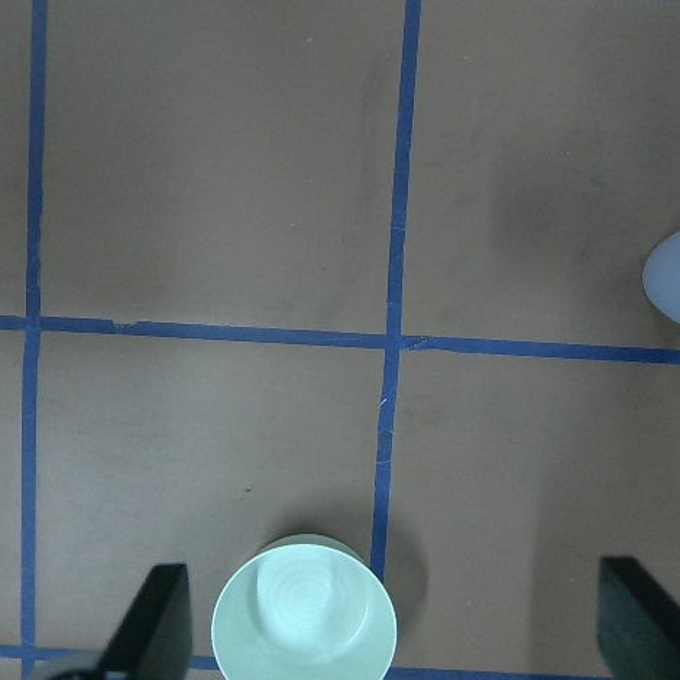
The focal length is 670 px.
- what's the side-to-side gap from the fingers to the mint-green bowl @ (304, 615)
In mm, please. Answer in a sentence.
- Compared with the fingertips, the mint-green bowl @ (304, 615) sits off to the side by 38 millimetres to the left.
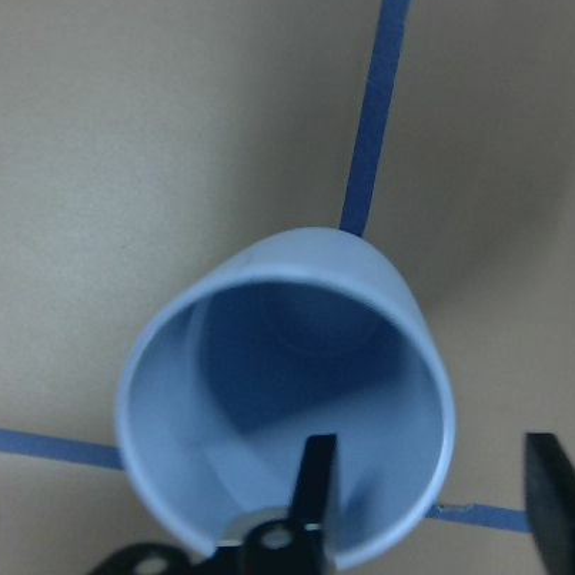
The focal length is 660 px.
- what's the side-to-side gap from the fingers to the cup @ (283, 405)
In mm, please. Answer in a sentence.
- Compared with the fingertips, the cup @ (283, 405) sits off to the side by 45 millimetres to the left.
